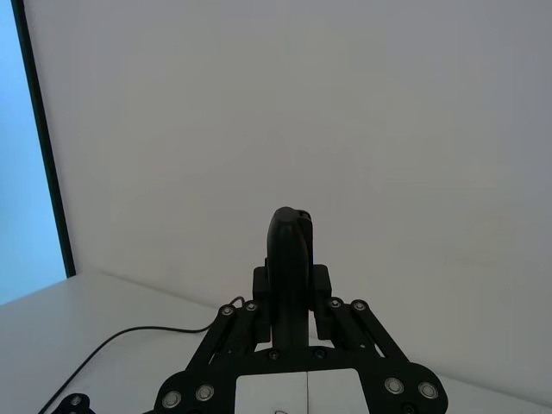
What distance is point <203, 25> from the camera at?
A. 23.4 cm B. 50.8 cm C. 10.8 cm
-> B
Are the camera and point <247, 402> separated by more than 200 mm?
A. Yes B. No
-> B
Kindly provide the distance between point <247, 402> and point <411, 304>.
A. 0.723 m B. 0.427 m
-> B
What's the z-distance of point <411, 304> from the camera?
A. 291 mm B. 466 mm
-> B
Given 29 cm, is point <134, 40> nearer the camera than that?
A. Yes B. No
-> B
